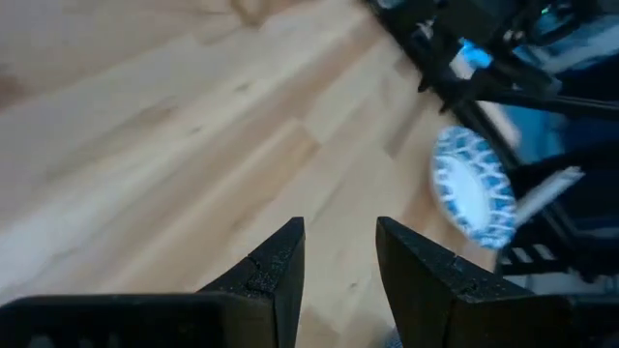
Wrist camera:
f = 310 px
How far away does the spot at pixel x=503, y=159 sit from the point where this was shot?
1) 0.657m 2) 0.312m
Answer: 1
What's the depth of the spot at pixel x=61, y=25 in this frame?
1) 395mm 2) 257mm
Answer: 2
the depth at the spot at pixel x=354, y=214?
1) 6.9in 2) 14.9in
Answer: 2
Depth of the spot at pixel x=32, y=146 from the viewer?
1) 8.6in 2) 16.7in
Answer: 1
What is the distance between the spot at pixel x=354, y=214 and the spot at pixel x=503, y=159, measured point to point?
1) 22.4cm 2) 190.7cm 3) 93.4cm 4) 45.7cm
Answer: 4
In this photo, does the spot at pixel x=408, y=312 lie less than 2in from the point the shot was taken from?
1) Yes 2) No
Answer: 2
